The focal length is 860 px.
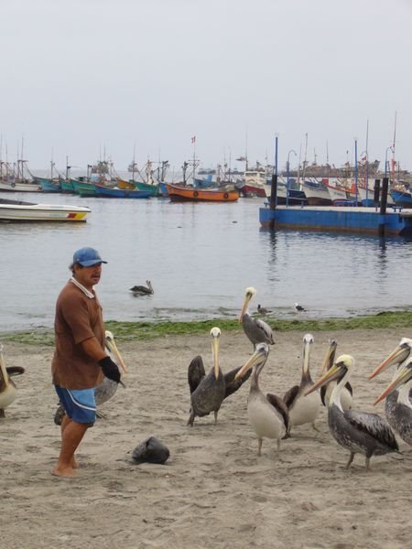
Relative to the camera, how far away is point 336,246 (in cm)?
4672

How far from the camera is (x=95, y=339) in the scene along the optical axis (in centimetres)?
617

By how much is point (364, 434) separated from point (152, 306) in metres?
15.7

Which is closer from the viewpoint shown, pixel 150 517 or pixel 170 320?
pixel 150 517

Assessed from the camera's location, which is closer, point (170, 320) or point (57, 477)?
point (57, 477)

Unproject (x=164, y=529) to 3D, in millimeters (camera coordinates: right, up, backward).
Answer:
(-263, -1607, -5426)

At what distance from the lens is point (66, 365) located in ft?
20.5

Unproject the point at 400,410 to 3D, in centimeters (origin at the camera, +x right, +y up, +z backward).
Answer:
(162, -113, -716)

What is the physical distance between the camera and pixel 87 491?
243 inches

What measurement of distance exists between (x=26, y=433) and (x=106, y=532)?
8.96 feet

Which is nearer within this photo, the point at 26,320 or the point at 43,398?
the point at 43,398

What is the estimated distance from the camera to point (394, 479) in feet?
21.5

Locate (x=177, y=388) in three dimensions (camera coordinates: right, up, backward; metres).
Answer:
(-0.34, -1.33, -10.07)

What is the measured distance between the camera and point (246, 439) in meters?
7.93

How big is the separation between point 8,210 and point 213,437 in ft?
163

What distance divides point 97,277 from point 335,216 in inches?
2002

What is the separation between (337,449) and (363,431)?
76 centimetres

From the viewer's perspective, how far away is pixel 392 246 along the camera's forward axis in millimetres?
47250

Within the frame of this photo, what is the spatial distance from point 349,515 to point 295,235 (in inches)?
1931

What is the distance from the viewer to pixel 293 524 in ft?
18.0

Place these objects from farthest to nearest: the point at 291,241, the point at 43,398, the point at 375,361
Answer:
the point at 291,241 → the point at 375,361 → the point at 43,398

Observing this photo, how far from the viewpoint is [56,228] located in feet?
185

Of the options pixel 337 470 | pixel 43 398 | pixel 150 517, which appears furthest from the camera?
pixel 43 398
